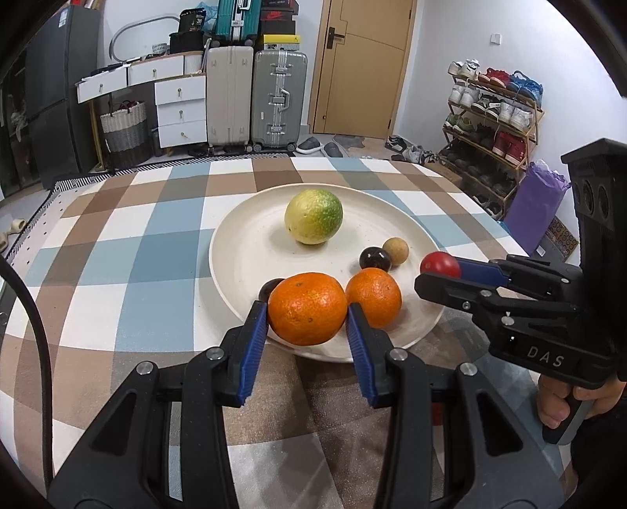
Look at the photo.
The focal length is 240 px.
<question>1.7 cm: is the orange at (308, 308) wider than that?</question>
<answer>Yes.</answer>
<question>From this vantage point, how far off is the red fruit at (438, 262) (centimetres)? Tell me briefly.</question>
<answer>About 14 cm.</answer>
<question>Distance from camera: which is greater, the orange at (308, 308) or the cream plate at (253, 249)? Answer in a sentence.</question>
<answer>The cream plate is more distant.</answer>
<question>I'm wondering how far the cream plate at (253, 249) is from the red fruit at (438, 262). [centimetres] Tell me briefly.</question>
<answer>Looks like 15 cm.</answer>
